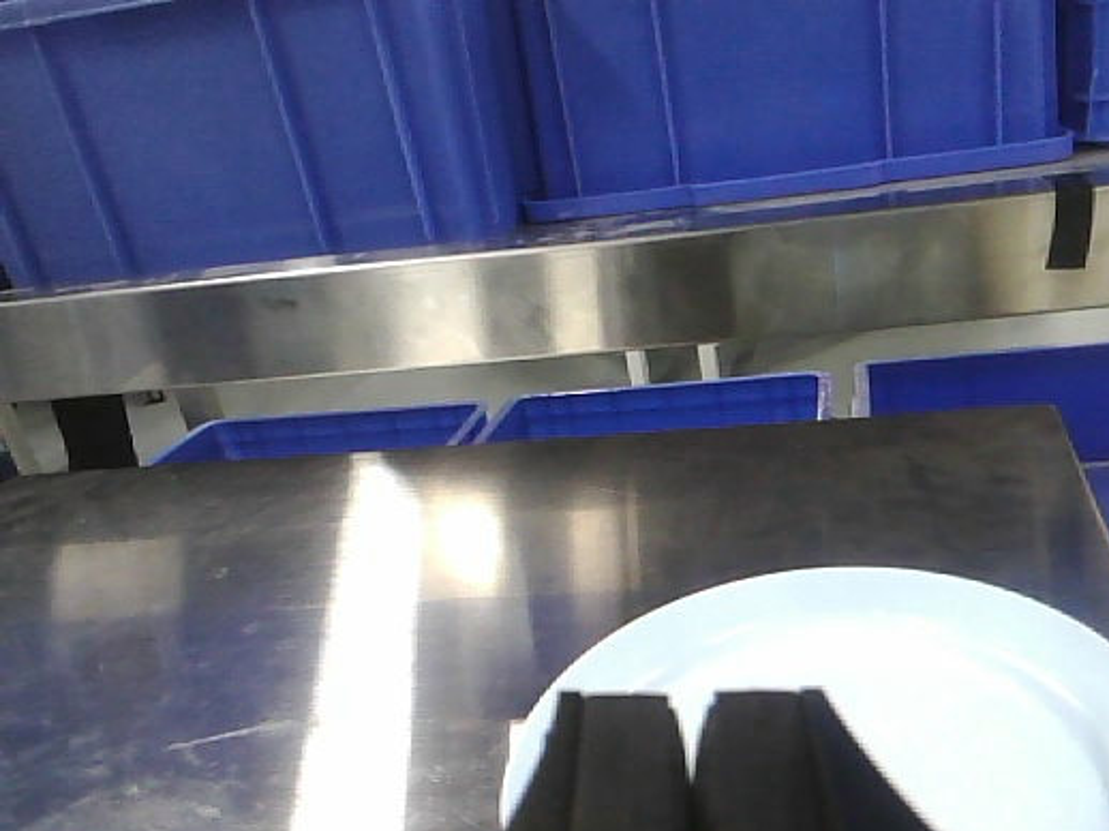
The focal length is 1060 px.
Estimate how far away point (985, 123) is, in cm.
67.5
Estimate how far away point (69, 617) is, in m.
0.468
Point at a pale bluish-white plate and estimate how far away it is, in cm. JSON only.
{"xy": [1007, 718], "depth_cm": 31.9}
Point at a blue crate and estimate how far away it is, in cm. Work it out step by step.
Pixel: (681, 101)
Endpoints: (534, 110), (1054, 88)
Span in the image = √((1054 − 534)² + (110 − 88)²) = 520 px
Real span ≈ 32.8 cm
Depth = focal length × real span ÷ span in the image = 1060 × 32.8 ÷ 520 = 66.9 cm
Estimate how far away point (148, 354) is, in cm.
60.9
